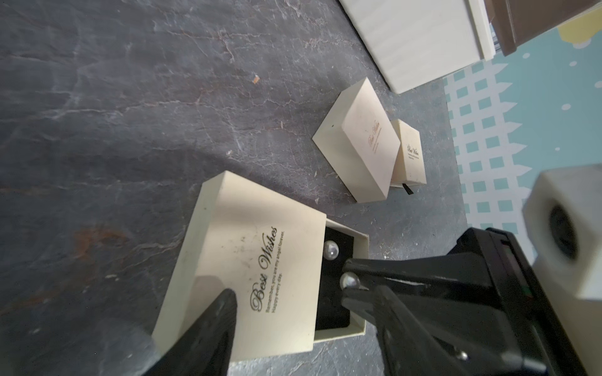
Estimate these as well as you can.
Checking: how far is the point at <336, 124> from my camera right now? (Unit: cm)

Roughly 19 centimetres.

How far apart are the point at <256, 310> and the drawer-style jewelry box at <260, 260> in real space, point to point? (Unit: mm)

Roughly 23 millimetres.

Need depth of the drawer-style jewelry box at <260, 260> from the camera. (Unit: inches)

Roughly 4 inches.

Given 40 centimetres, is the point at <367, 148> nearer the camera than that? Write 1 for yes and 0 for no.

1

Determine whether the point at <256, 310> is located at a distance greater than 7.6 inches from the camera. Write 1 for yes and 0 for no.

0

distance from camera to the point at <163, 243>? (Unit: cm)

Roughly 11 centimetres.

